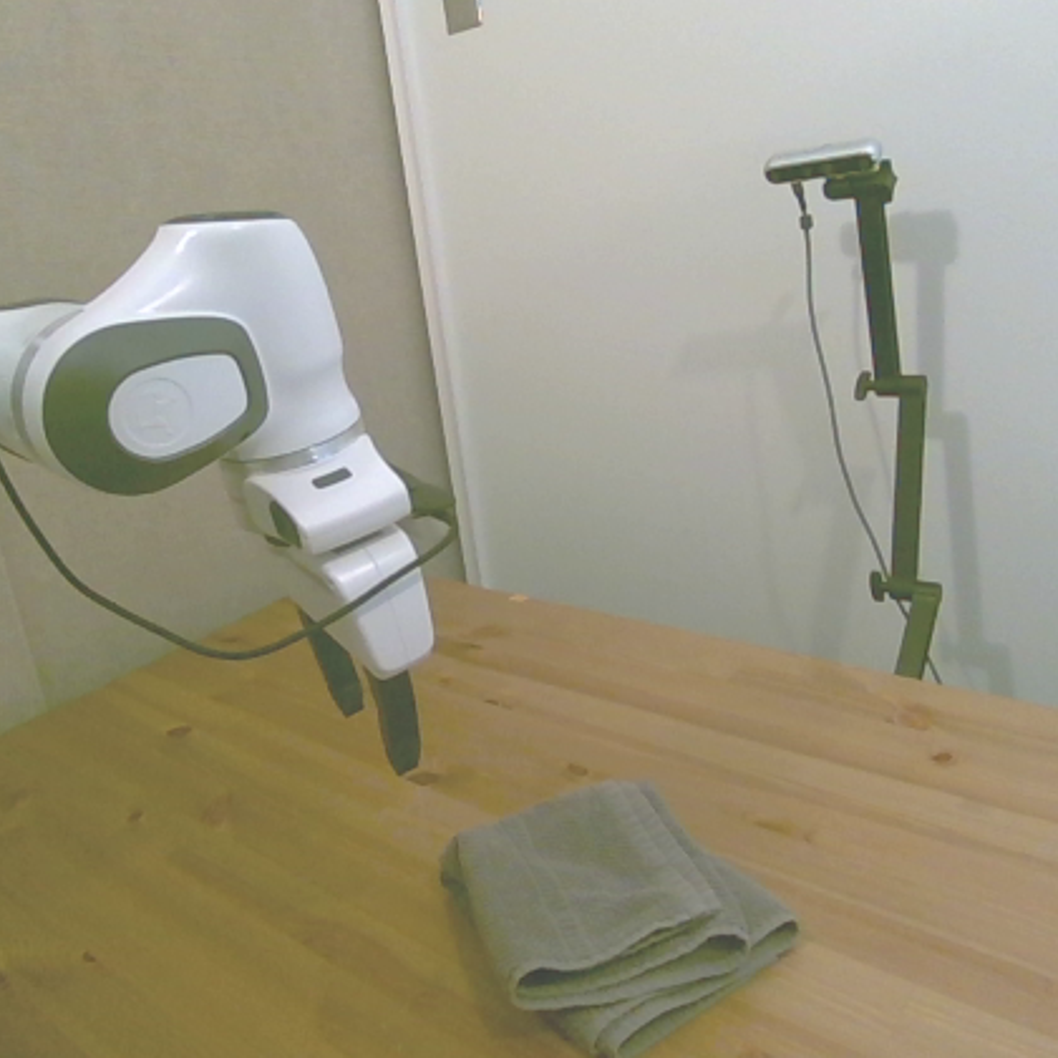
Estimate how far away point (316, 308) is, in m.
0.550
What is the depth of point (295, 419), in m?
0.552
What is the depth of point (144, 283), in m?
0.503
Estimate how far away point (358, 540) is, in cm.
54.2
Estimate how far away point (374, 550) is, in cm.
53.9
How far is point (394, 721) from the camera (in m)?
0.611
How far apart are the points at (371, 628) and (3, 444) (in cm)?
23.0
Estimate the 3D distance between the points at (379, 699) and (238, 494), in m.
0.149
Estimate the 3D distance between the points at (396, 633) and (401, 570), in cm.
3.5
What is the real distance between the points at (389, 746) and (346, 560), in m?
0.152
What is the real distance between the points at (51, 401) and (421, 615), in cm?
21.9
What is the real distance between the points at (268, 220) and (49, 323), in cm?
12.5
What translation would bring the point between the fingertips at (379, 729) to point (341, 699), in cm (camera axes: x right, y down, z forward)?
-3.0, -1.4, 2.6
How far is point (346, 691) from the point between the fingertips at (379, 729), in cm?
4.3
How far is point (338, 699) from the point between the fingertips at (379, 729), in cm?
4.3
